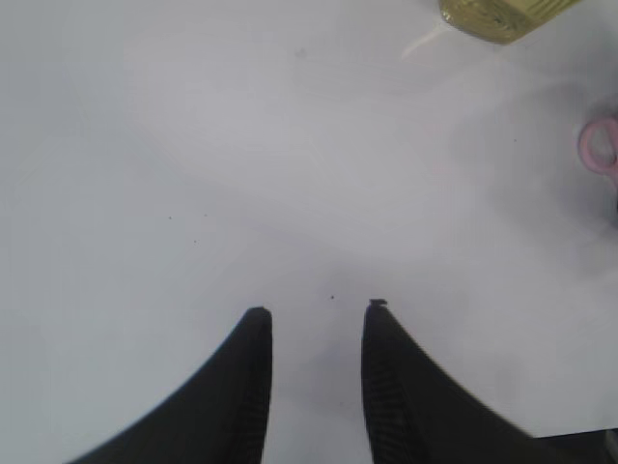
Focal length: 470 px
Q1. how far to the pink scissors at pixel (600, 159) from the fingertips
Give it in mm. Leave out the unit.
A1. 265

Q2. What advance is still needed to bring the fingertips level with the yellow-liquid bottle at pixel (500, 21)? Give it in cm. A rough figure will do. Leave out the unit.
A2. 20

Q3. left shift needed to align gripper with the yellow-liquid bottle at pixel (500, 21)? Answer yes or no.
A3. No

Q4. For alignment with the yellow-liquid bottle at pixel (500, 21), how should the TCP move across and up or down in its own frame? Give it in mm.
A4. 107 to the right, 78 up

